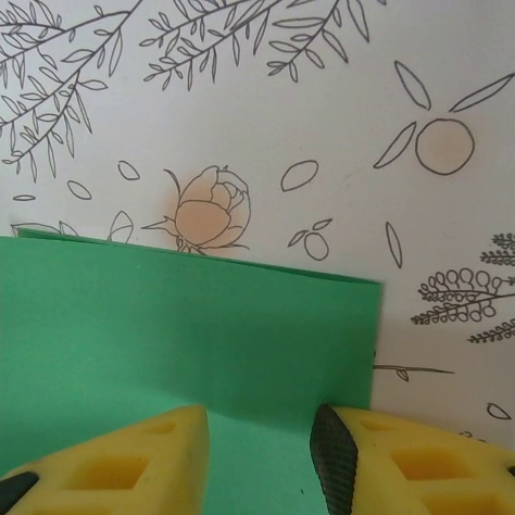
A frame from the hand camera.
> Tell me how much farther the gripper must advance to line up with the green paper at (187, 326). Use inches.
About 0.5 inches, forward only.
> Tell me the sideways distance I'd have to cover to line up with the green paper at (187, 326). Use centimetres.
1.9 centimetres left.
